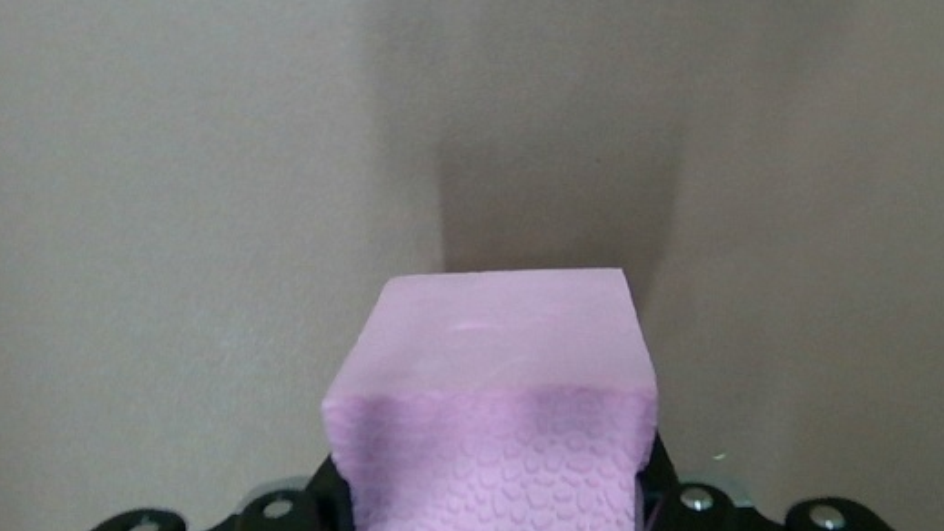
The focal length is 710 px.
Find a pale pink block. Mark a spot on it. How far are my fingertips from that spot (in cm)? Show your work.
Where the fingertips would meet: at (505, 429), depth ≈ 16.4 cm
Pale pink block: at (488, 408), depth ≈ 11.9 cm
Ahead = object depth − fingertip depth = 11.9 − 16.4 = -4.5 cm
Right of the fingertips ≈ 0.0 cm
Down from the fingertips ≈ -2.0 cm
Straight-line distance = √(ahead² + right² + down²) = √((-4.5)² + 0.0² + (-2.0)²) = 4.9 cm
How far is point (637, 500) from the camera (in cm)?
12.1
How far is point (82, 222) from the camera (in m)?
0.203
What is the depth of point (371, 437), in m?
0.120
